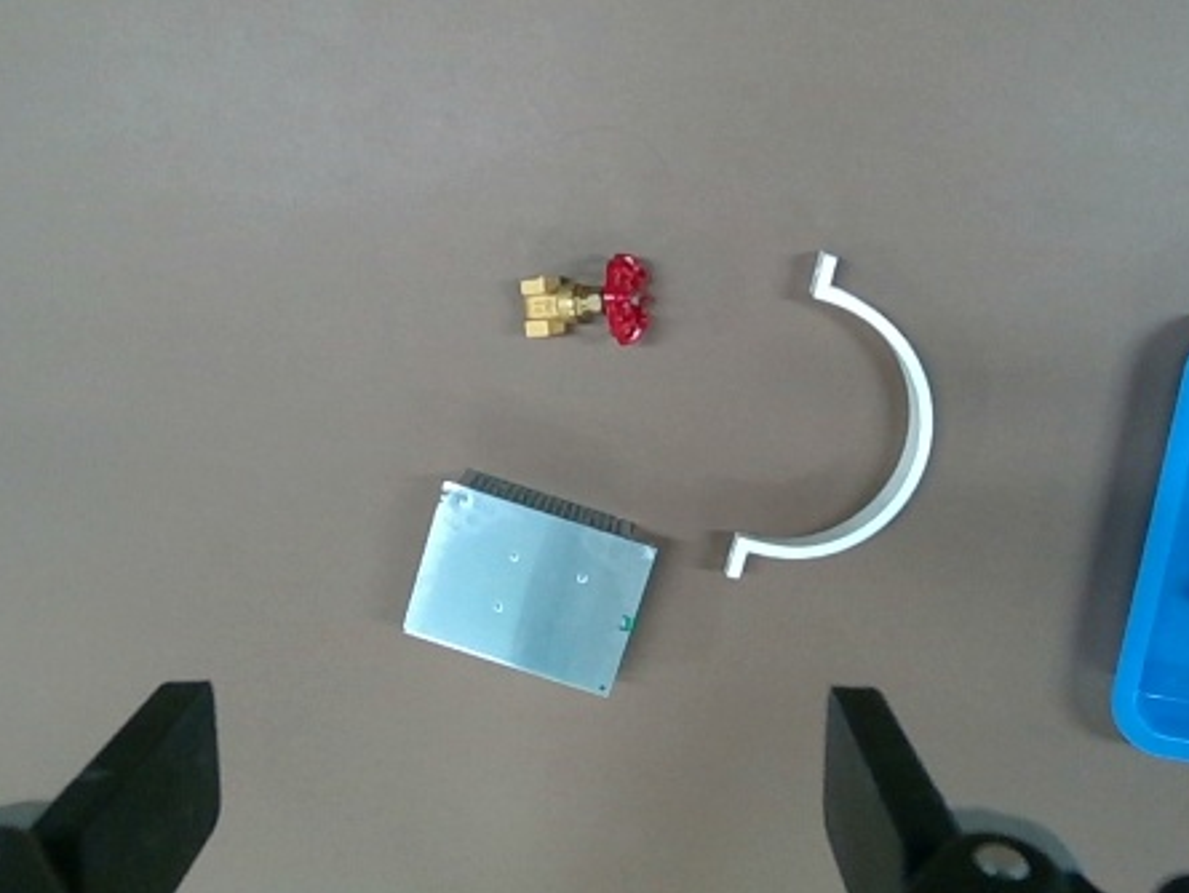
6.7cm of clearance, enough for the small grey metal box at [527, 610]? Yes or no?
No
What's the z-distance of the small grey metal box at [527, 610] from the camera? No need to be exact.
24in
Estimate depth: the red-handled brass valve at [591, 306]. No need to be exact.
23in
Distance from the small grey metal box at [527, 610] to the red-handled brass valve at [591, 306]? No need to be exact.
7in
